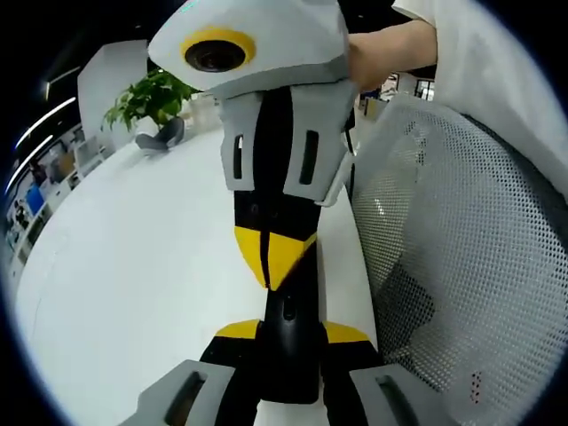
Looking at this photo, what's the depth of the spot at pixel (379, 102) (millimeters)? 3297 mm.
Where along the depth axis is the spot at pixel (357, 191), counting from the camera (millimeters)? 250 mm.
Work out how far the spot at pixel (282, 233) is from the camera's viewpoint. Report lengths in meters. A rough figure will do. 0.11 m.
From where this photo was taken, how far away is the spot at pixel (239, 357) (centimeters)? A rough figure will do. 6 cm.
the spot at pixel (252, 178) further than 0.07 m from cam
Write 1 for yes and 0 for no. 1
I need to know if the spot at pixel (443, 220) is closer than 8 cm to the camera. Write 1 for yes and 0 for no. 0
